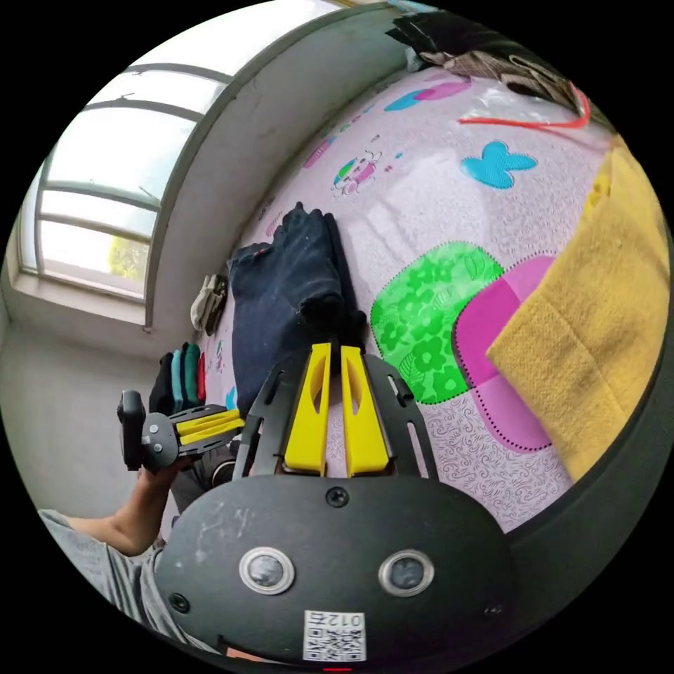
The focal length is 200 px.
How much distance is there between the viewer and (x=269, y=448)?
0.202ft

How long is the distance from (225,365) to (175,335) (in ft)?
4.477

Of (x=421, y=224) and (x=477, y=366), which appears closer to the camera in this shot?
(x=477, y=366)

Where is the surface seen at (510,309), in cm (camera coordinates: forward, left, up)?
(12.5, -14.5, 2.9)

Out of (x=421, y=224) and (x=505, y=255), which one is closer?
(x=505, y=255)

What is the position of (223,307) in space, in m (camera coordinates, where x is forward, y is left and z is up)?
(0.841, 0.540, 0.173)

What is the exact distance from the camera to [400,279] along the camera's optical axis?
20.8 cm

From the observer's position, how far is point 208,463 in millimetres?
345

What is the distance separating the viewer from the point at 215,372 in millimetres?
747

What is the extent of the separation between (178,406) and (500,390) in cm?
114.3

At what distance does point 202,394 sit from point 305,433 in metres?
1.055

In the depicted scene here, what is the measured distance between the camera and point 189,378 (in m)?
0.862

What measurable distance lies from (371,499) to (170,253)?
1452mm

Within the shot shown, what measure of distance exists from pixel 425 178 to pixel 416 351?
0.240 meters

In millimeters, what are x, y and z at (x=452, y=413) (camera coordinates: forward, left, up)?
(148, -101, -61)

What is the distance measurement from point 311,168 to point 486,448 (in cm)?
78.8

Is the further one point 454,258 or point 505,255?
point 454,258

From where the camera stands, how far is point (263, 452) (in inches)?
2.37

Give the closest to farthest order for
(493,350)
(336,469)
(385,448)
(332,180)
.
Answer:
1. (385,448)
2. (493,350)
3. (336,469)
4. (332,180)

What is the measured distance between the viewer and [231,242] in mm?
1004

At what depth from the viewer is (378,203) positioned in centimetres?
25.4

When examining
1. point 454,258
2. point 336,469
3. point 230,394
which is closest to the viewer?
point 454,258

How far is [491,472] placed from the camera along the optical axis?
4.37 inches
